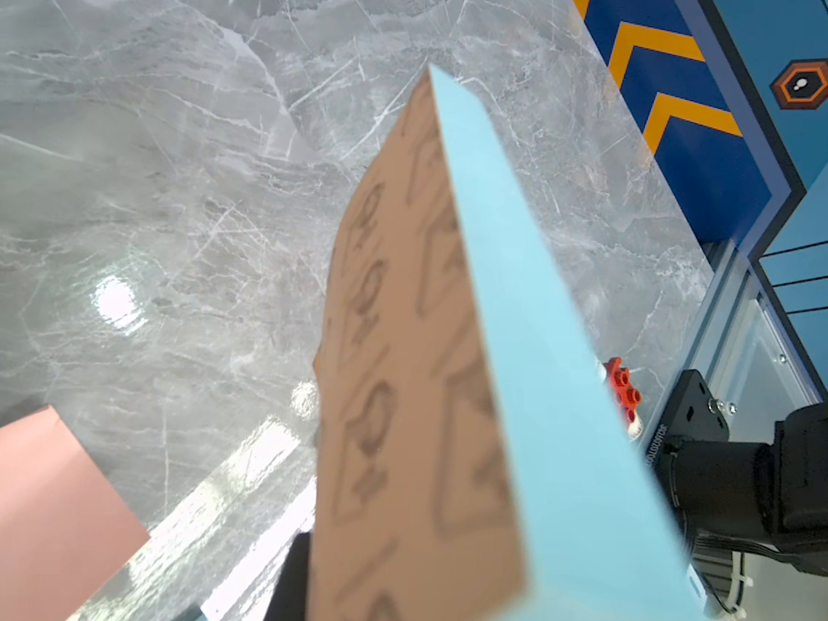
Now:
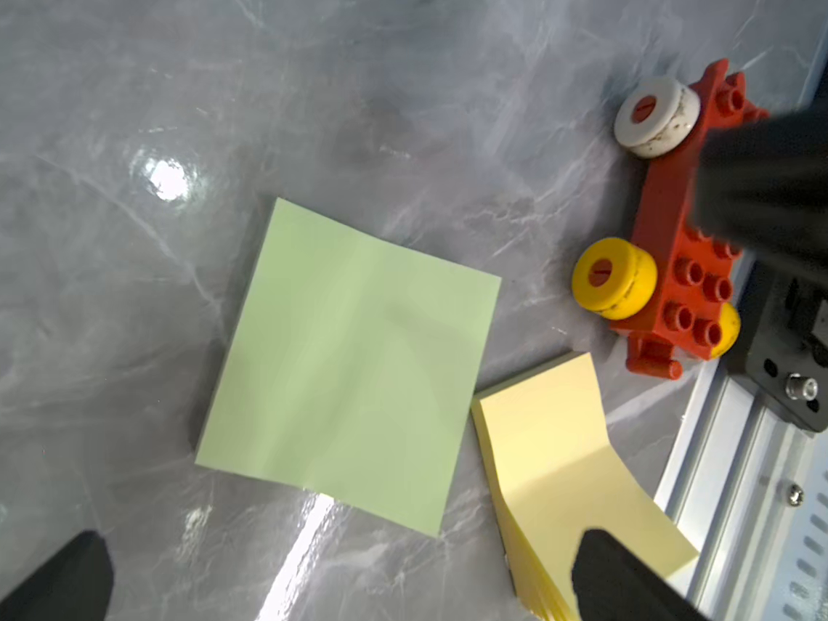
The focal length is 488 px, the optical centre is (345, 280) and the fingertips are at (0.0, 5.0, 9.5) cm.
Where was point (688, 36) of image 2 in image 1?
[602, 340]
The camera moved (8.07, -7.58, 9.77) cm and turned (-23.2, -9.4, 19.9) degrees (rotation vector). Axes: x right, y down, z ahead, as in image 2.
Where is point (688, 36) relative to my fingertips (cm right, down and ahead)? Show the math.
Match in image 1: (602, 340)
Lens distortion: small, but non-square pixels can throw off triangulation
Estimated depth: about 22.0 cm
Right of the camera: about 15.5 cm
Down from the camera: about -10.3 cm
Offset = (right, down, depth) - fingertips = (15.5, -10.3, 22.0) - (0.0, 5.0, 9.5) = (15.5, -15.3, 12.5) cm
If I closed now, would that point be between the fingertips? no
